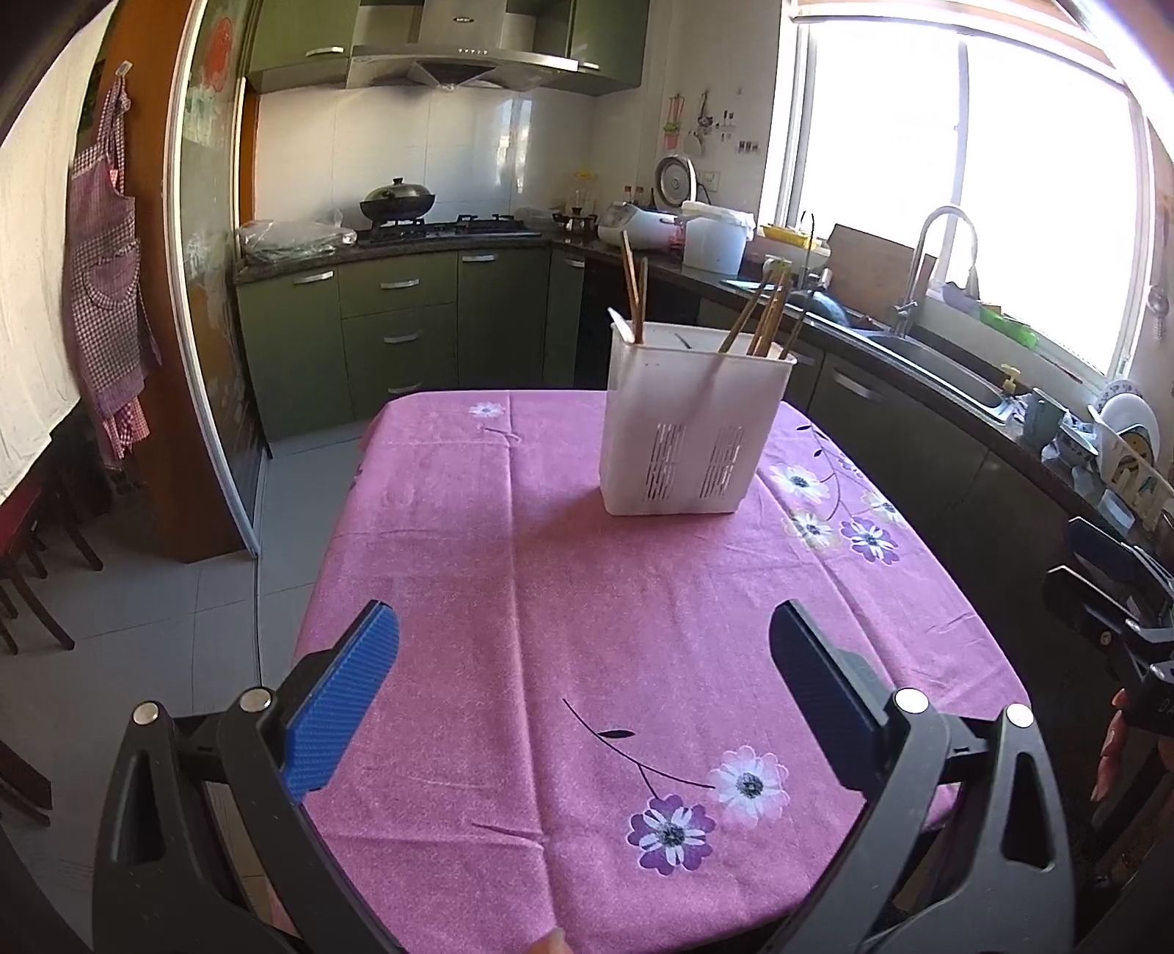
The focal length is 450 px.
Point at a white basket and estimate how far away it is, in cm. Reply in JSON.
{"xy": [690, 412], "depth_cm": 33.7}
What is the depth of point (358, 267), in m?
1.368
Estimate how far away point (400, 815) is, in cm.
17.4
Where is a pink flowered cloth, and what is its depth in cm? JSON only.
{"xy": [585, 746], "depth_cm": 22.6}
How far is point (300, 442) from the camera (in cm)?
163.1
